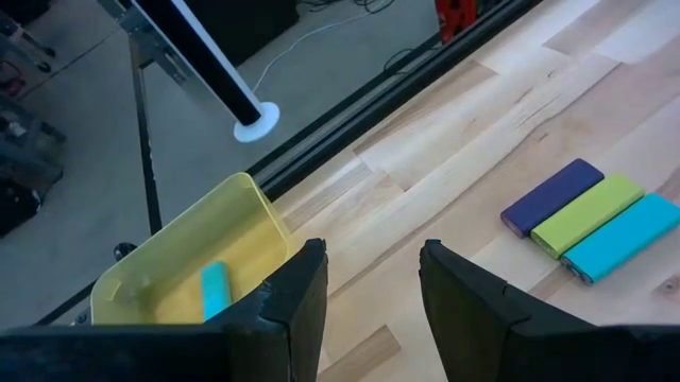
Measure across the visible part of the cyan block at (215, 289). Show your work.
Real size ≈ 2.7 cm
Endpoints: (202, 291), (229, 289)
Size in pixels = √((229 - 202)² + (291 - 289)²) = 27 px
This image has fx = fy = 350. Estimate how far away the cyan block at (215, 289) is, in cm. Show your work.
Depth = focal length · real size / size in pixels = 350 · 2.7 / 27 = 35.0 cm
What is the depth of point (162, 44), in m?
2.46
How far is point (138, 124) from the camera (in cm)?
255.0
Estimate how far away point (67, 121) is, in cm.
298.5
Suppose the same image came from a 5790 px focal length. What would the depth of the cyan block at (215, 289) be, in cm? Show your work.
Depth = focal length · real size / size in pixels = 5790 · 2.7 / 27 = 579.0 cm
